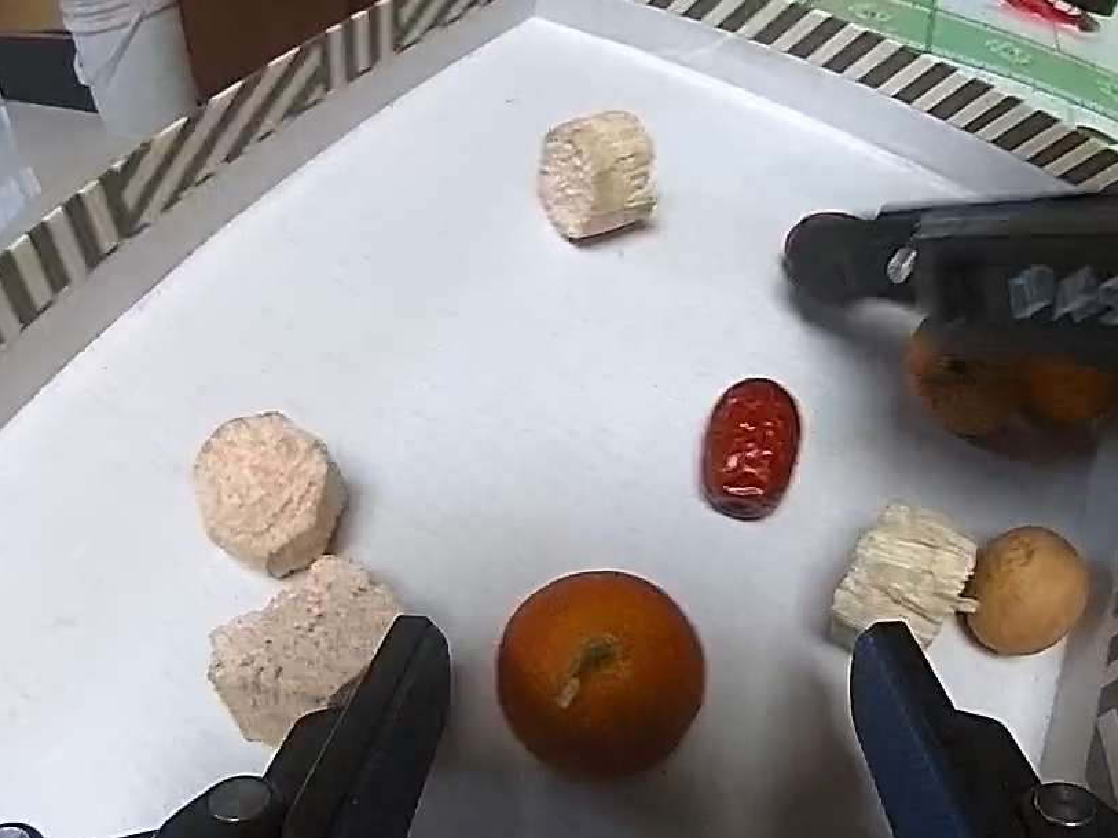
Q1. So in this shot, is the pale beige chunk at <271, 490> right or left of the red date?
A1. Left

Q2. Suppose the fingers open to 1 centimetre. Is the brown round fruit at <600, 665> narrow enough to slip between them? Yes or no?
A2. No

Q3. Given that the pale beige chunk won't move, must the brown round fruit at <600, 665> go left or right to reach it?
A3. Left

